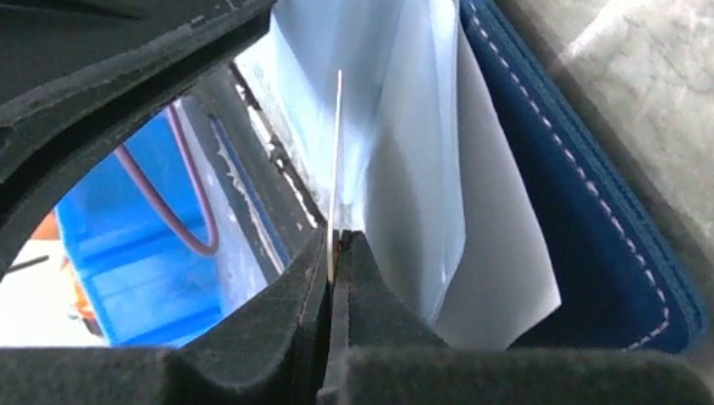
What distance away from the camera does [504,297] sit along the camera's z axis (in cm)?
10.8

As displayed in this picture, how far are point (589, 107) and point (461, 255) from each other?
37 millimetres

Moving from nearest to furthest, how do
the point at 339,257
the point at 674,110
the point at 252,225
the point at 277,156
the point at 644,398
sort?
the point at 644,398
the point at 674,110
the point at 339,257
the point at 277,156
the point at 252,225

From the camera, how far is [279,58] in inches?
6.88

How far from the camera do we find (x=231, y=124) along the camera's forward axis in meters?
0.34

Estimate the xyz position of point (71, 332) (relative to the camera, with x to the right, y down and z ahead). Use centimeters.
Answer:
(-134.2, 60.5, 297.3)

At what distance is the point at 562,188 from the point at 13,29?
12.3 centimetres

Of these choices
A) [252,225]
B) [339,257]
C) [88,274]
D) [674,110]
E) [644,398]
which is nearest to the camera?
[644,398]

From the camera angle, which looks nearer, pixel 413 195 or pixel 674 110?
pixel 674 110

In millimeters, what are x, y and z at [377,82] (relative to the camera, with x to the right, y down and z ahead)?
(5, -26, 135)

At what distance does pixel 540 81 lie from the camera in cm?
9.7

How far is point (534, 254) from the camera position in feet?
0.33

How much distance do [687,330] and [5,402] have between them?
0.271ft

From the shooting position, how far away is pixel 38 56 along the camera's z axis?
0.454 ft

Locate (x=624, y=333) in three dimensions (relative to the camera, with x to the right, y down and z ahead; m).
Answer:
(0.040, 0.020, 0.095)

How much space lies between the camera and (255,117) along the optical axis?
29.1 cm

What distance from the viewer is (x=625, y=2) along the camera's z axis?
0.268 feet

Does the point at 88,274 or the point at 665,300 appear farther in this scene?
the point at 88,274

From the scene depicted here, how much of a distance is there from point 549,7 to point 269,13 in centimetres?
9.8

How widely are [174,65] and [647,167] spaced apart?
0.12 metres

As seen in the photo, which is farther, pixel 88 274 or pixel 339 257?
pixel 88 274

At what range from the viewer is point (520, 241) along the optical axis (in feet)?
0.33

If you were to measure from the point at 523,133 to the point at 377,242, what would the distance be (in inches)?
2.19
